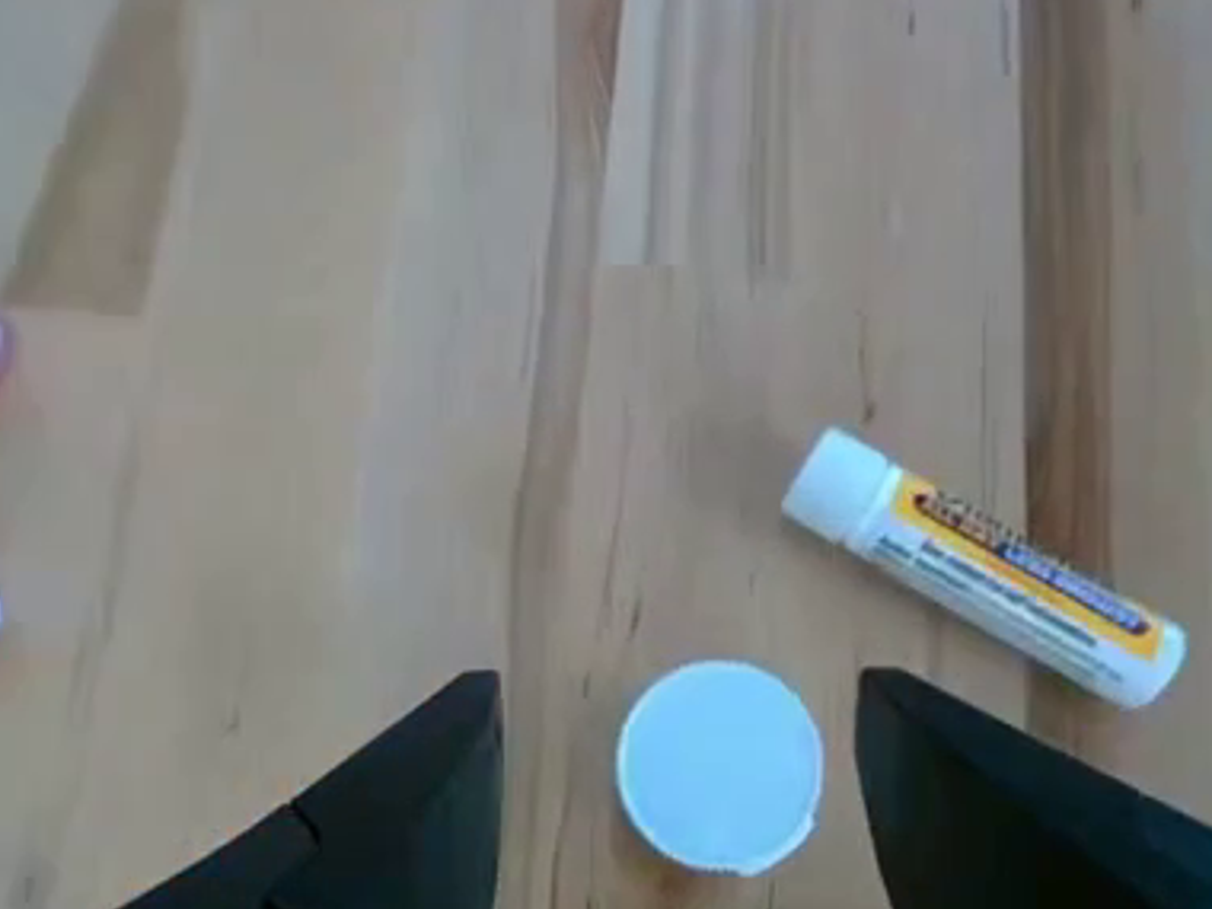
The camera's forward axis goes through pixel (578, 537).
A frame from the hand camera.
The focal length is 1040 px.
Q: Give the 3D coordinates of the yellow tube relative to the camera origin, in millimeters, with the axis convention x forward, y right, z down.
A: [178, 69, 6]
